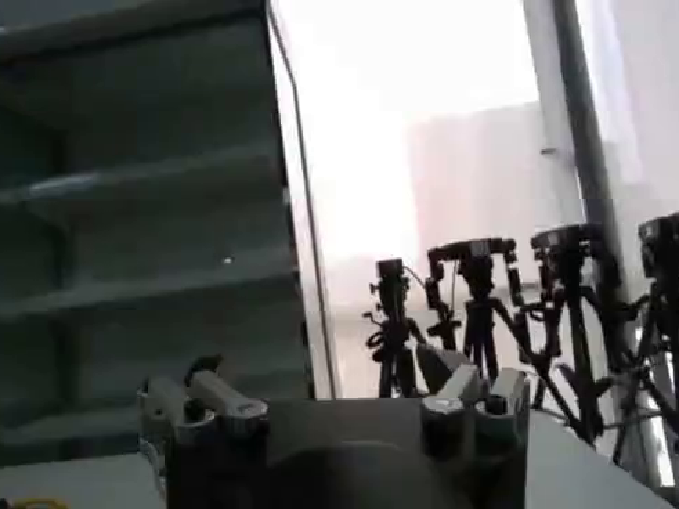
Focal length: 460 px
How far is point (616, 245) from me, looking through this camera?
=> I'd estimate 1.749 m.
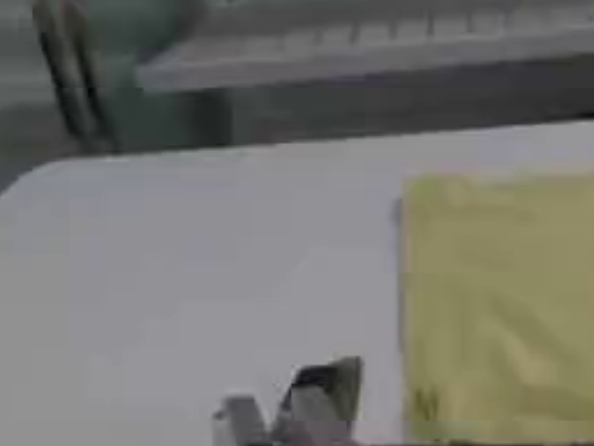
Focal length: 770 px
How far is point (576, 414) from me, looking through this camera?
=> I'd estimate 0.281 m.
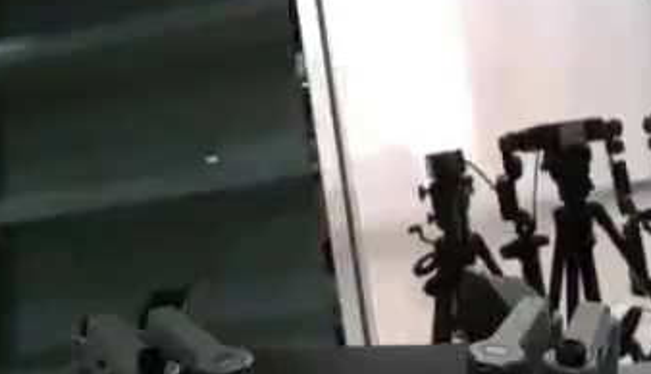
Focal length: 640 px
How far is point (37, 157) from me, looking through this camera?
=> I'd estimate 1.701 m.
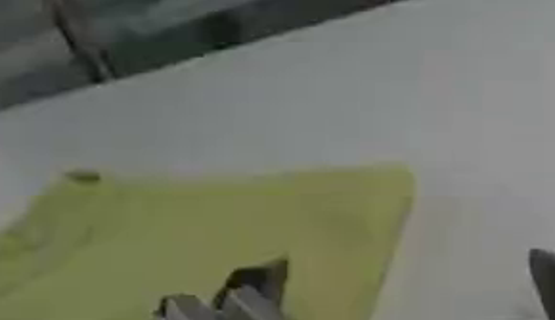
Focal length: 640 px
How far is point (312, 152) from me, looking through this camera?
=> I'd estimate 0.391 m.
